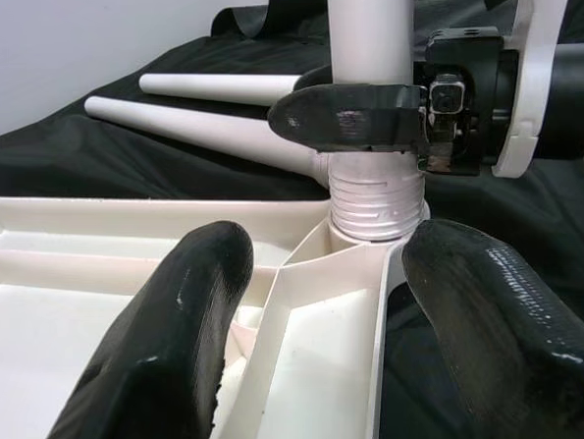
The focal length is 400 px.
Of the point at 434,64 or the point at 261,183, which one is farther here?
the point at 261,183

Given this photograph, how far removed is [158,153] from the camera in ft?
1.291

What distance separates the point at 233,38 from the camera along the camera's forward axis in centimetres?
75.4

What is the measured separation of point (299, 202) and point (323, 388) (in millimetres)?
110

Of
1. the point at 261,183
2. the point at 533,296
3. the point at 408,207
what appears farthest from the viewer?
the point at 261,183

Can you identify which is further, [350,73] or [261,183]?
[261,183]

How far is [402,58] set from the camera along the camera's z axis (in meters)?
0.172

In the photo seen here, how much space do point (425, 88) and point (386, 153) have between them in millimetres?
36

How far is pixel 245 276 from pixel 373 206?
0.124 meters

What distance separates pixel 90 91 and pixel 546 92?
1.964ft

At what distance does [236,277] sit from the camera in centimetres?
8.7

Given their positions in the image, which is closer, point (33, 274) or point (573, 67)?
point (573, 67)

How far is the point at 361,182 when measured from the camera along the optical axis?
20.1 cm

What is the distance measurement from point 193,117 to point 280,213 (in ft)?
0.585

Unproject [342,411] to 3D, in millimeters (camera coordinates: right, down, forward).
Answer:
(22, 85, 174)

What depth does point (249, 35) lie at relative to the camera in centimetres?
74.1

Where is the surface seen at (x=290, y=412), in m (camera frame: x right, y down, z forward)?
(-0.001, 0.087, 0.178)

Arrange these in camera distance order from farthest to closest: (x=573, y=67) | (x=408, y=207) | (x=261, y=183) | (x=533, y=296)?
(x=261, y=183), (x=408, y=207), (x=573, y=67), (x=533, y=296)

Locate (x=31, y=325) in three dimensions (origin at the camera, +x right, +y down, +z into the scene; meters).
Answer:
(-0.166, 0.068, 0.252)

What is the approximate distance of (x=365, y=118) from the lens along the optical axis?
163mm

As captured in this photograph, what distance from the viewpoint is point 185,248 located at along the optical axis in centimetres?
8.0

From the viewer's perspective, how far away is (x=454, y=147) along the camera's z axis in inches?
6.61

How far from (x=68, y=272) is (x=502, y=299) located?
268 mm
